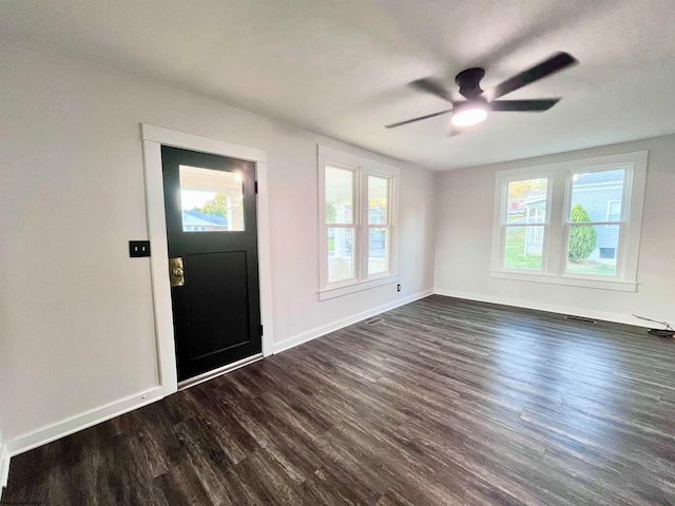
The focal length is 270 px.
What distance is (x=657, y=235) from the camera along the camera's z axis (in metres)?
3.49

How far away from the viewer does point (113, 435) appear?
175cm

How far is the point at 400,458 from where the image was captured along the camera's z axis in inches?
61.7

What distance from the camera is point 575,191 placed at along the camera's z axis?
4.07m

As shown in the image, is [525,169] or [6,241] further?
[525,169]

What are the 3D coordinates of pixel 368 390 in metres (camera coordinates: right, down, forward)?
(0.26, 1.15, 2.24)

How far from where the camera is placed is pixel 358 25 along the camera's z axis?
59.4 inches

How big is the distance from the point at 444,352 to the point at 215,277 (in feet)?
8.10

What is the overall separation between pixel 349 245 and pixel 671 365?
139 inches

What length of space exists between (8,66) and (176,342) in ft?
6.62

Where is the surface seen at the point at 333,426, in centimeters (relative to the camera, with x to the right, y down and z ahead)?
(-3, 119, 183)

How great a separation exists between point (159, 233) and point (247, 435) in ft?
5.23

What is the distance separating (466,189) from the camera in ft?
16.7

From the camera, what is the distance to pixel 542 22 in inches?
57.9

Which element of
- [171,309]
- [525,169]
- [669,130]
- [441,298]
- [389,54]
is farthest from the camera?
[441,298]

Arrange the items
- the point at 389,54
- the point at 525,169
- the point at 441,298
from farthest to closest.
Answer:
the point at 441,298 > the point at 525,169 > the point at 389,54

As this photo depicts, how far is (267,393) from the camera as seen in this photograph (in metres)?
2.20

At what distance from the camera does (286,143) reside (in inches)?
113

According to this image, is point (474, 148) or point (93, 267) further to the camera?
point (474, 148)

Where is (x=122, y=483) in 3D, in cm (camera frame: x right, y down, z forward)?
(-114, 122, 142)

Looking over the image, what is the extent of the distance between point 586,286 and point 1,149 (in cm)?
627

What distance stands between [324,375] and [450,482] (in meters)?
1.28
